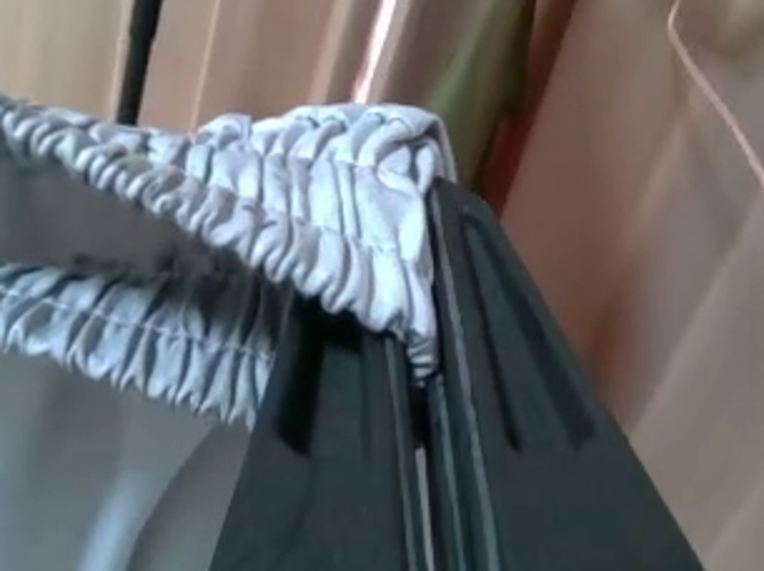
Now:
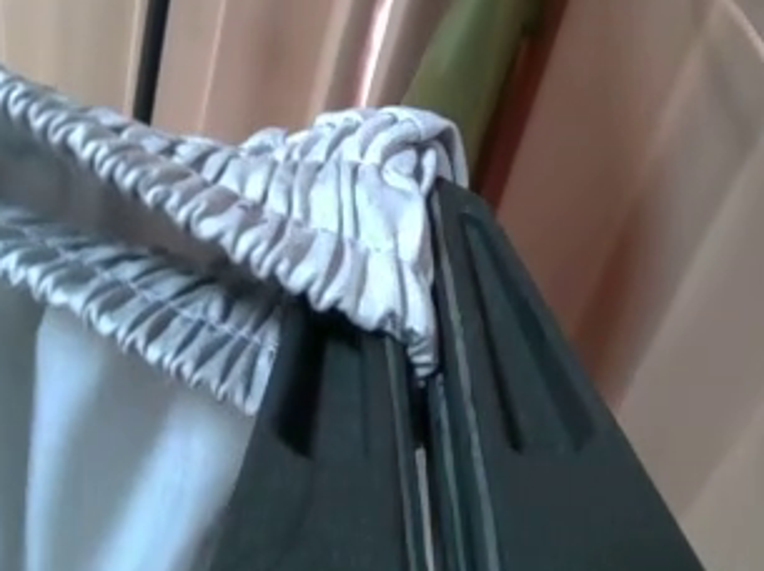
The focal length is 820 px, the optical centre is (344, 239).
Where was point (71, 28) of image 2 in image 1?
[48, 93]
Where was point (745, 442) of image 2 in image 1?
[731, 542]
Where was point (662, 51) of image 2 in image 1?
[643, 137]
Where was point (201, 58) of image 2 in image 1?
[178, 128]
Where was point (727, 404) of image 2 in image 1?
[712, 501]
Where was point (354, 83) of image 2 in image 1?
hidden
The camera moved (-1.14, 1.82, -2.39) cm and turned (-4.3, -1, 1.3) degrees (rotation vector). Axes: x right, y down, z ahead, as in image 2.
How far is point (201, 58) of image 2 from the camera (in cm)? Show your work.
Match in image 1: (178, 128)
Lens distortion: small
Without the rotation = (178, 128) rotated by (4.3, 1, -1.3) degrees = (188, 69)
Parallax in x = 188 - 201 = -13 px
Pixels from centre = 188 - 344 = -156 px
Depth = (focal length · move right - pixels from centre · move ahead) / parallax = (820 · (-1.14) - (-156) · (-2.39)) / (-13) = (-934.8 - 372.84) / (-13) = -1307.64 / (-13) = 100.6 cm
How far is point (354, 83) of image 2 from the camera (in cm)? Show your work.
Match in image 1: hidden, so can't triangulate
Estimated depth ≈ 86.9 cm
